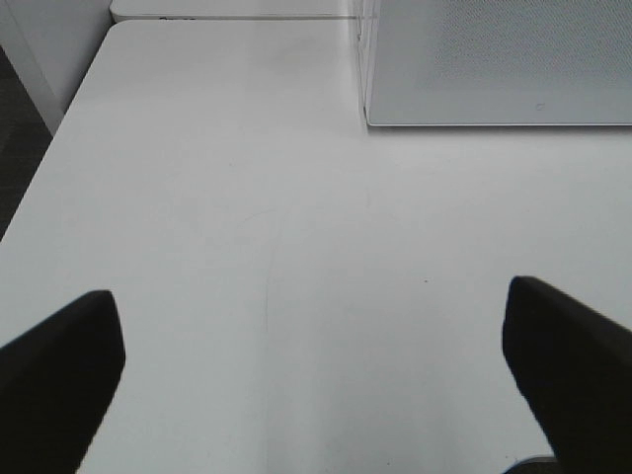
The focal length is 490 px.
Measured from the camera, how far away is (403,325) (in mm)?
400

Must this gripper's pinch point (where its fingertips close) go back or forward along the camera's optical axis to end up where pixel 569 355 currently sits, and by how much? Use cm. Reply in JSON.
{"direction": "back", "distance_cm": 2.6}

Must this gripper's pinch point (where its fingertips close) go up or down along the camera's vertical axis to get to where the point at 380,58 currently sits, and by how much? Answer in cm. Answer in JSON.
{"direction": "up", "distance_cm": 18.2}

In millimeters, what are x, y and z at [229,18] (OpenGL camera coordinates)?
(-123, 287, -714)

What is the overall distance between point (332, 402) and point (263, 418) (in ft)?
0.168

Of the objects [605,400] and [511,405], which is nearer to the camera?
[605,400]

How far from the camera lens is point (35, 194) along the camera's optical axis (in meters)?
0.496

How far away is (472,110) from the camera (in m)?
0.523

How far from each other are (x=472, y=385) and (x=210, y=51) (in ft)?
1.712

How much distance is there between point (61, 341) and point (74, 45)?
0.625 m

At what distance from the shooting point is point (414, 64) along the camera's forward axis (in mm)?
476

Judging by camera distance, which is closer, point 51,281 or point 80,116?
point 51,281

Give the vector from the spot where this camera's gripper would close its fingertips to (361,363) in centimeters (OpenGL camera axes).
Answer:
(3.7, -8.4, -25.9)

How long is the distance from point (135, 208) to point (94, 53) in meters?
0.309

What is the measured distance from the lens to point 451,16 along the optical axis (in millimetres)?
437

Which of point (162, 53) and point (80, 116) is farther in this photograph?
point (162, 53)

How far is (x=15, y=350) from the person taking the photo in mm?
91

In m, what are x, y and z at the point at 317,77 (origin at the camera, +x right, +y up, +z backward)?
(0.004, 0.175, -0.620)

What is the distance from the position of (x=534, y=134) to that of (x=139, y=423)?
480mm

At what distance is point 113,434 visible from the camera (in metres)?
0.348

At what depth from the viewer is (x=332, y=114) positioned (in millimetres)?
574

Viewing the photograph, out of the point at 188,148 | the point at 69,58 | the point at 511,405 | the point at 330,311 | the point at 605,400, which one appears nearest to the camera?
the point at 605,400

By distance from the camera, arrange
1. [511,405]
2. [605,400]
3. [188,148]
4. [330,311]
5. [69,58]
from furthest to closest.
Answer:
[69,58] > [188,148] > [330,311] > [511,405] > [605,400]

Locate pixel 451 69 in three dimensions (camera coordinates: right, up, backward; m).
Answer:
(0.135, 0.144, -0.483)

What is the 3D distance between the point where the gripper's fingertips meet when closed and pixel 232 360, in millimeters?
280

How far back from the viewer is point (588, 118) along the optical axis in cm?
53.3

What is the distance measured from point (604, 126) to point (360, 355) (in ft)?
1.294
